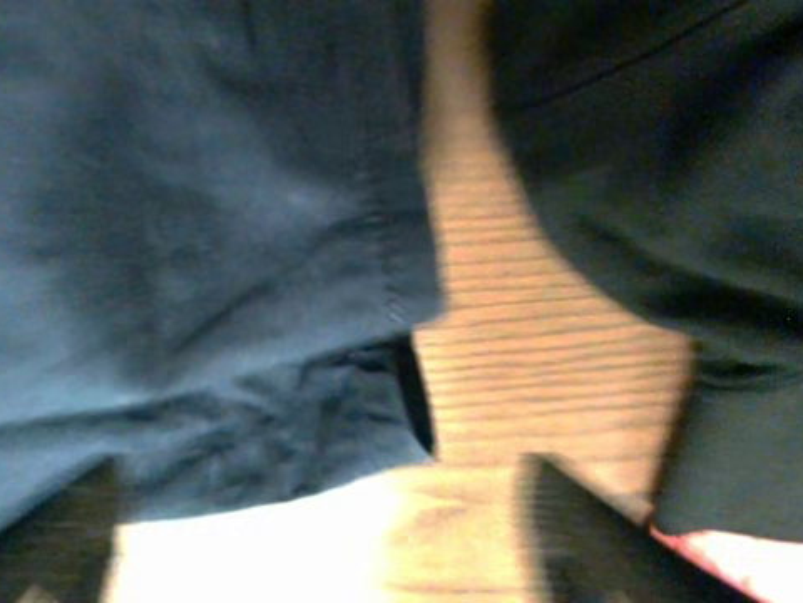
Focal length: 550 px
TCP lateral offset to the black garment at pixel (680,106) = 85 mm right
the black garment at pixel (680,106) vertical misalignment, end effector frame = 60 mm up
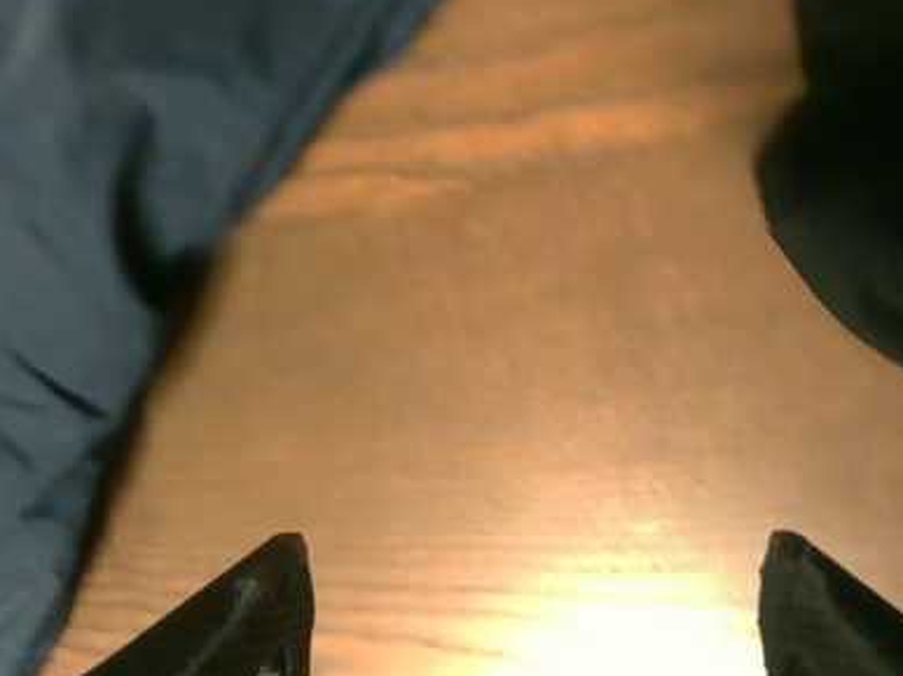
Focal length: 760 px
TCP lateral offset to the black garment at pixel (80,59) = 224 mm left
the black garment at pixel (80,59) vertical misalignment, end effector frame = 33 mm up
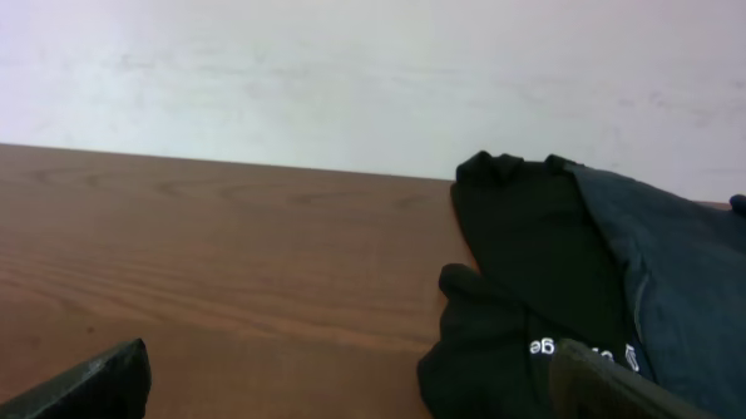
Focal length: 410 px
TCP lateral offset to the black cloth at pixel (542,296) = 150 mm right
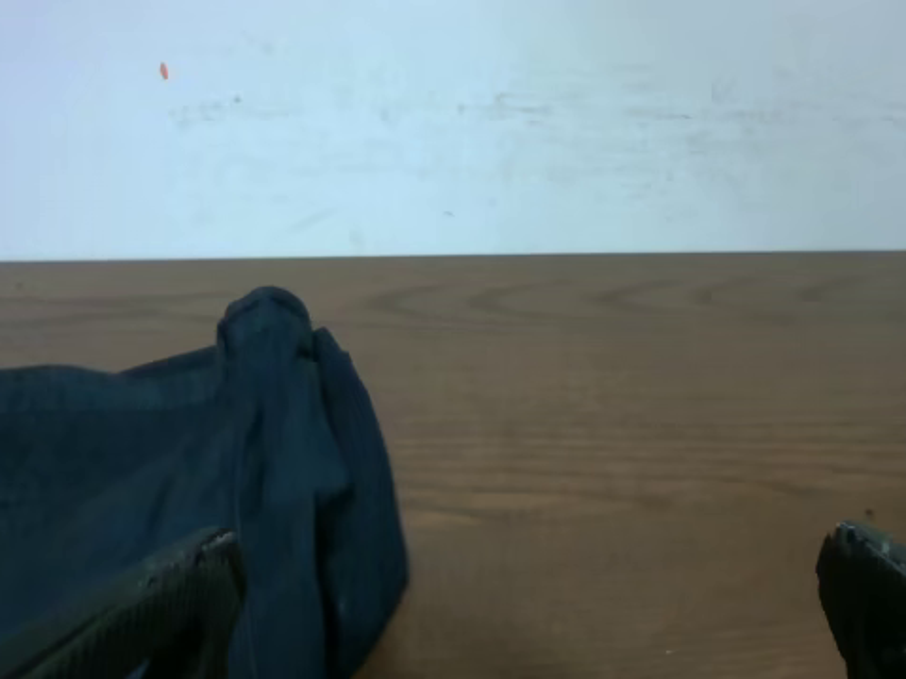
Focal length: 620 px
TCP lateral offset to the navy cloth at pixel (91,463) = 222 mm left
